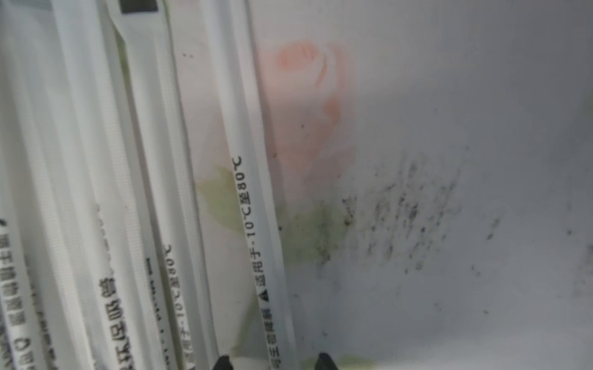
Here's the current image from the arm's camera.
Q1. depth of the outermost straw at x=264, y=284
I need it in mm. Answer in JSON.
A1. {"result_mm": 97}

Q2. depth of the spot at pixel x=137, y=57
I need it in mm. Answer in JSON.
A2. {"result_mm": 82}

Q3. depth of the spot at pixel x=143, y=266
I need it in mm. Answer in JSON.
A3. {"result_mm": 88}

